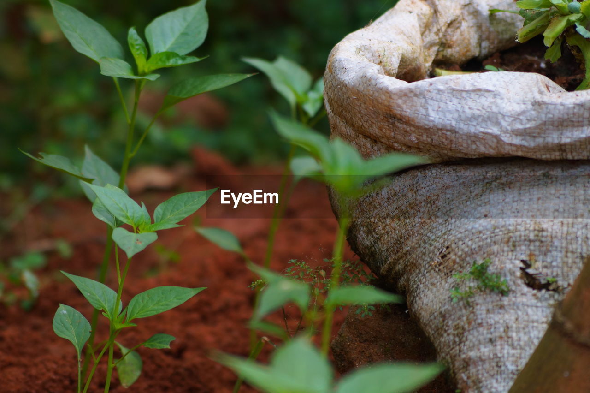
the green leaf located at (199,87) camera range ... 85.3 cm
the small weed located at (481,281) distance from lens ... 75.0 cm
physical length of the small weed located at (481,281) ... 4.8 cm
